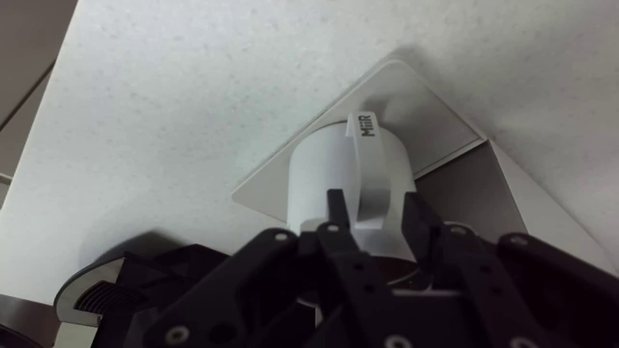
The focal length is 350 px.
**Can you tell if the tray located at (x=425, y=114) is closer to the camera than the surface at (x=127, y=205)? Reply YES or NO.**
YES

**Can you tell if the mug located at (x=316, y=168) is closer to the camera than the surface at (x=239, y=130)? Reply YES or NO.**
YES

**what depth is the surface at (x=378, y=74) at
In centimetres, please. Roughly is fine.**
around 20 cm

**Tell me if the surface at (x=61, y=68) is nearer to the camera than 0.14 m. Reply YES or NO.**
NO

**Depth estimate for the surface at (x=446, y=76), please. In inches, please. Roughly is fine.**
around 9 in

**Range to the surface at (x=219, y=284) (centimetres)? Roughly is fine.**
around 10 cm

